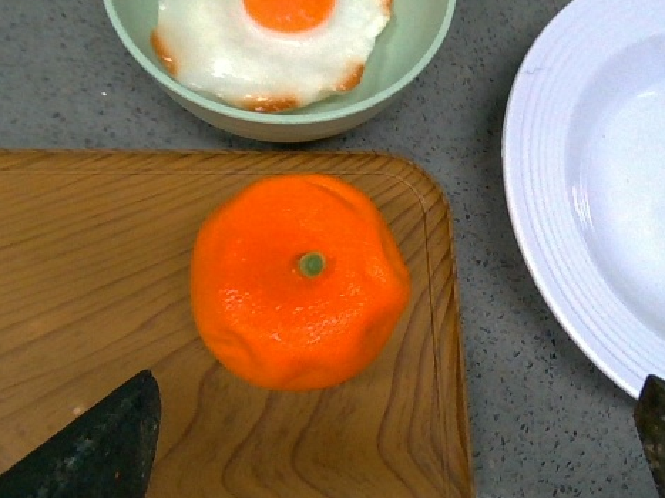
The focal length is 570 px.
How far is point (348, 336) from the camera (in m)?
0.174
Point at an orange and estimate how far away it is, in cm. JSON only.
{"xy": [299, 281], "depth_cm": 17.1}
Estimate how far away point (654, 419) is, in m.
0.096
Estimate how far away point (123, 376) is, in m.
0.215
